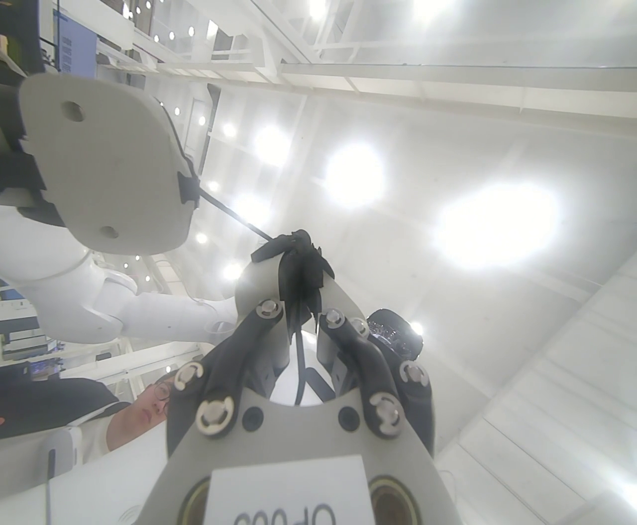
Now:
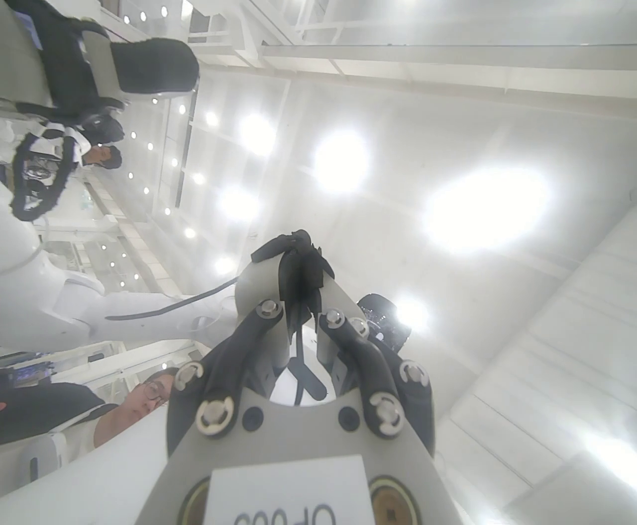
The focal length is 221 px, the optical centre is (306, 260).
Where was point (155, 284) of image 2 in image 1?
[166, 286]
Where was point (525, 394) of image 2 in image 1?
[541, 422]
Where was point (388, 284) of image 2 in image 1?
[399, 299]
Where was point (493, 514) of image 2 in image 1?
out of view
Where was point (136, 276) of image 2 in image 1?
[147, 278]
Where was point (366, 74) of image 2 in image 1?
[380, 91]
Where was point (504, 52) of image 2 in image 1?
[520, 73]
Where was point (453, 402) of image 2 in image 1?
[463, 426]
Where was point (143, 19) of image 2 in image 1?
[171, 38]
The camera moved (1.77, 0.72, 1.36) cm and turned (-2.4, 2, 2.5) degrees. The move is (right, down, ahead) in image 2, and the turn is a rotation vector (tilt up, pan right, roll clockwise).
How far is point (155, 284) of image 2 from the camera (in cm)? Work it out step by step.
Match in image 1: (166, 286)
Lens distortion: small
With the camera's turn undone = (166, 286) rotated by (2.4, -2, -2.5) degrees = (157, 283)
Parallax in x = 157 - 155 = 2 px, too small to triangulate
Depth by eye ≈ 604.1 cm
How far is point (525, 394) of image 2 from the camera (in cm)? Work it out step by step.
Match in image 1: (541, 422)
Lens distortion: small
With the camera's turn undone = (541, 422) rotated by (2.4, -2, -2.5) degrees = (525, 393)
Parallax in y = 393 - 394 = -1 px, too small to triangulate
Depth by eye ≈ 360.7 cm
